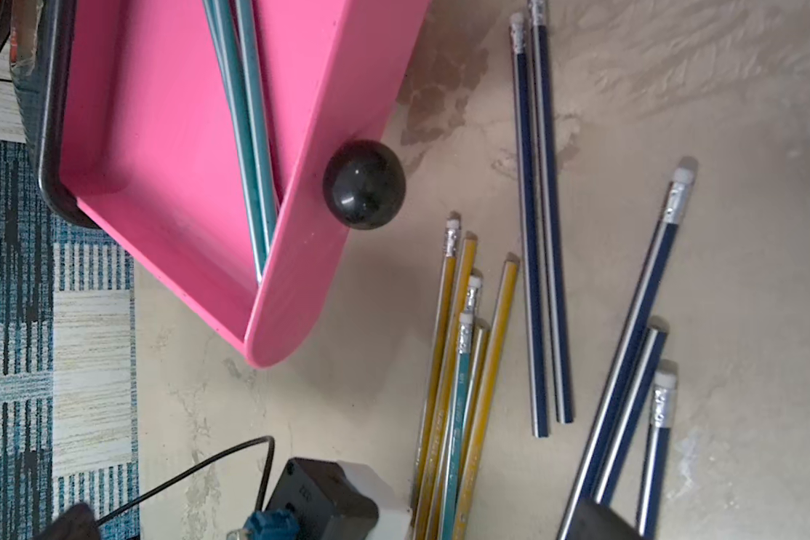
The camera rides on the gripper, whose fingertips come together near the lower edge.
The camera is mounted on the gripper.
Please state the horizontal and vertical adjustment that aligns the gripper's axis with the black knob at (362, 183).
0.008 meters right, 0.032 meters up
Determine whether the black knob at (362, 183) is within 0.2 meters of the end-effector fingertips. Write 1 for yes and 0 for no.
1
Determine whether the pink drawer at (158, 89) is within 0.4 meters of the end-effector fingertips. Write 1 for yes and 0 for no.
1
